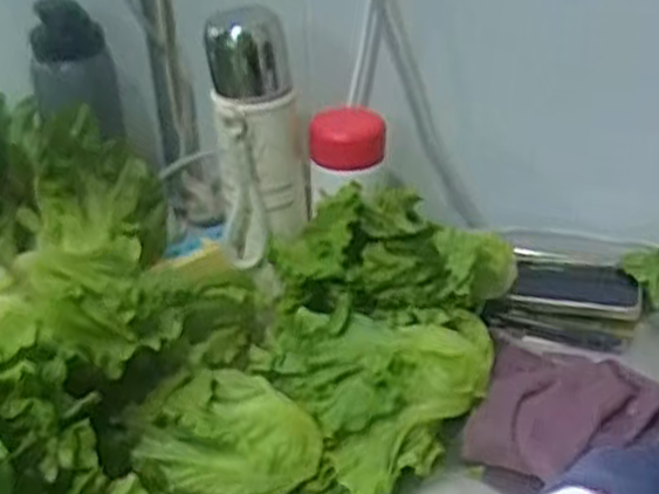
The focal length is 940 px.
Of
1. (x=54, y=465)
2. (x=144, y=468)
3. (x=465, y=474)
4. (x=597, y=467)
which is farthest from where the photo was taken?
(x=465, y=474)

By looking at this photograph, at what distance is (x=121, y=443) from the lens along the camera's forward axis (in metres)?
0.591

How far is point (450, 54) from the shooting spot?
32.86 inches

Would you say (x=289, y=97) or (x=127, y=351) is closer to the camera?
(x=127, y=351)

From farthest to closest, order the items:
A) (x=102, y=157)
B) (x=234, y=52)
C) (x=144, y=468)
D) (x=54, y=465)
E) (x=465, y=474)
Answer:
(x=102, y=157) > (x=234, y=52) > (x=465, y=474) > (x=144, y=468) > (x=54, y=465)

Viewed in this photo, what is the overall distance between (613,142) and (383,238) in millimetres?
218

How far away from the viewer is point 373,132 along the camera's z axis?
778 mm

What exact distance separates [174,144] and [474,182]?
1.005ft

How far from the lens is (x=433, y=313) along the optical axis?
712 millimetres

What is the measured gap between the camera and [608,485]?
30.3 centimetres

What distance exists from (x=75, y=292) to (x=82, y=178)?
0.690 feet

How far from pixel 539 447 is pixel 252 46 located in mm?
375

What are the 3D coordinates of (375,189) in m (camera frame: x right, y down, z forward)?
(0.039, -0.049, 0.792)

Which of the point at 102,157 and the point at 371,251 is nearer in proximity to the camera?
the point at 371,251

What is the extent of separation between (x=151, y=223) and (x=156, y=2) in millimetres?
205

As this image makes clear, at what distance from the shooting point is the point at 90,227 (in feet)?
2.595

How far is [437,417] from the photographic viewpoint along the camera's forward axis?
2.195 ft

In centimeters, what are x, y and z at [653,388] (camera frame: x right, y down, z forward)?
(23.9, 10.4, 68.2)

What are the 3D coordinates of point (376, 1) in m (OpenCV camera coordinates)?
(0.041, -0.214, 0.815)

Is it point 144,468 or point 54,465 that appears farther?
point 144,468

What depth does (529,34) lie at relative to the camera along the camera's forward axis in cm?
69.4

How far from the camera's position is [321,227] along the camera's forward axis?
764mm

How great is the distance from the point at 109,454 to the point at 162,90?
445mm
